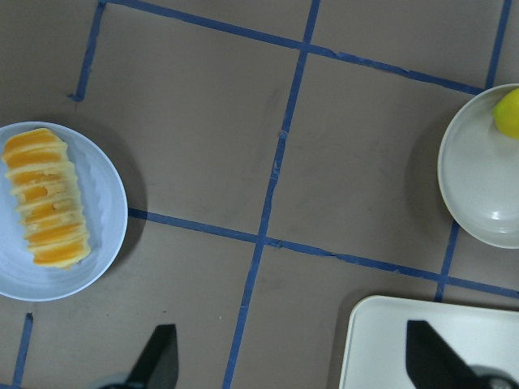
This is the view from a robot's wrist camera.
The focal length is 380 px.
alignment offset from the gripper's centerline to the bread = Left by 10 inches / up by 2 inches
